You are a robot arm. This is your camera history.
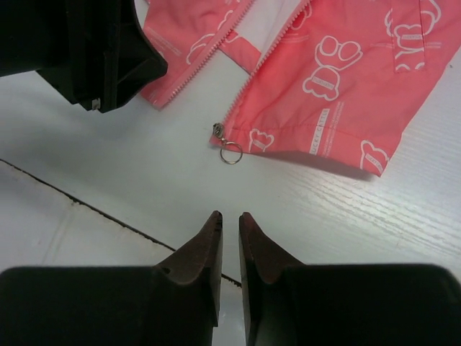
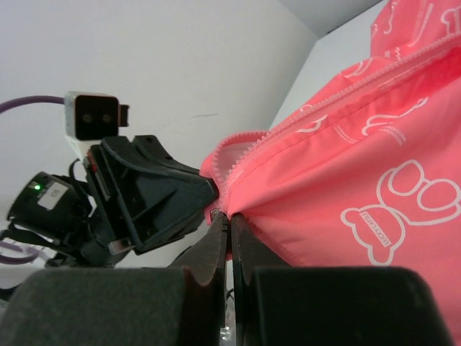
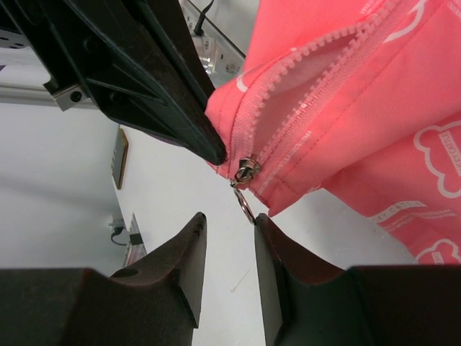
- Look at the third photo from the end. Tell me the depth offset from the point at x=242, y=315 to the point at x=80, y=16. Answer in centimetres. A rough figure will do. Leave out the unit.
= -8
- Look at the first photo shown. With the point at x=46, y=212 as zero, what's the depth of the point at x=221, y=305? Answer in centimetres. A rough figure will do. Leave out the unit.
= -6
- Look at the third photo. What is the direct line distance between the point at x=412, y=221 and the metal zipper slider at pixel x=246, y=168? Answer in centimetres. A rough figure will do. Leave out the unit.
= 10
